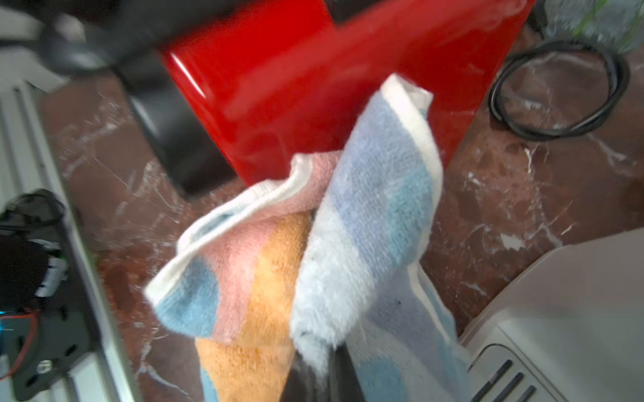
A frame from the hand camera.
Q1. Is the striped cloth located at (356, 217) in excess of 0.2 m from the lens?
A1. Nope.

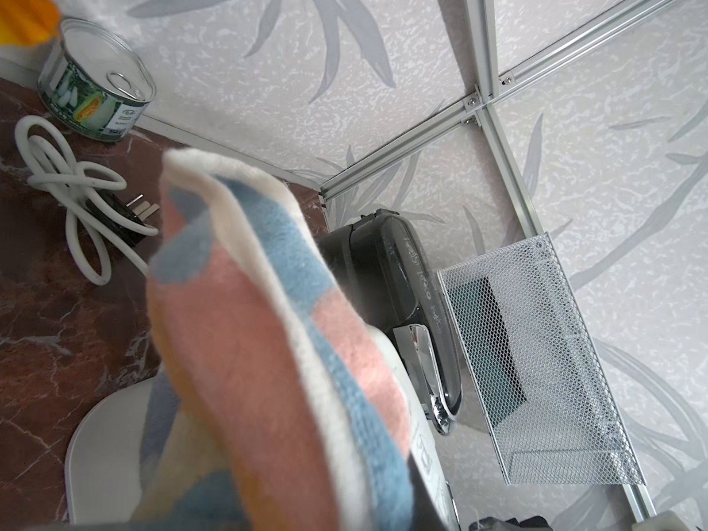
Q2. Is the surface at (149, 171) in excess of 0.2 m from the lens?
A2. Yep.

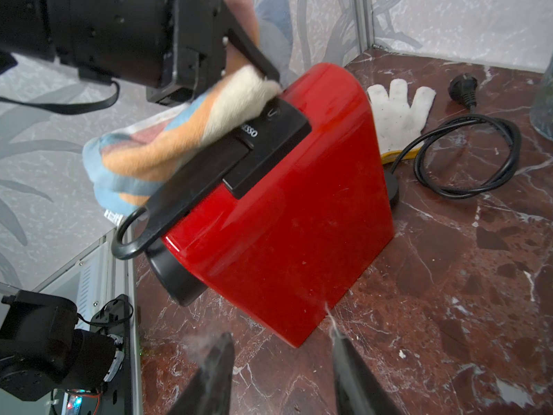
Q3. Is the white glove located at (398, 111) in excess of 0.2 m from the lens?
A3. Yep.

